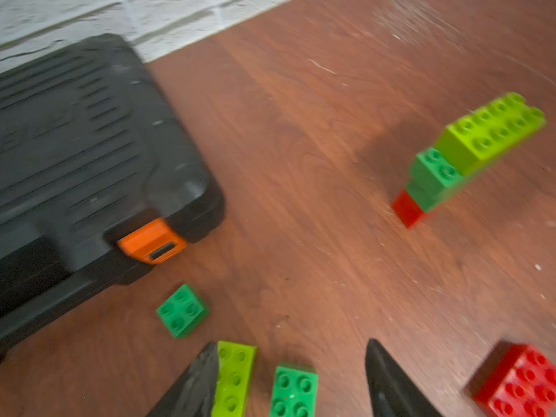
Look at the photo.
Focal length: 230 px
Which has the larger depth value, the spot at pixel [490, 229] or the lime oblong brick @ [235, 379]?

The spot at pixel [490, 229]

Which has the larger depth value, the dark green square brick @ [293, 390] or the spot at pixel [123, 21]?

The spot at pixel [123, 21]

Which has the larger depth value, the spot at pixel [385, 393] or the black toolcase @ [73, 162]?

The black toolcase @ [73, 162]

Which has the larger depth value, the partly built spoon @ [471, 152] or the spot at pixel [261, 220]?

The spot at pixel [261, 220]

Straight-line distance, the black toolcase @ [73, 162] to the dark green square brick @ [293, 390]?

Approx. 26.8 cm

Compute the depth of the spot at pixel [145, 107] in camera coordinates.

Approx. 25.5 cm

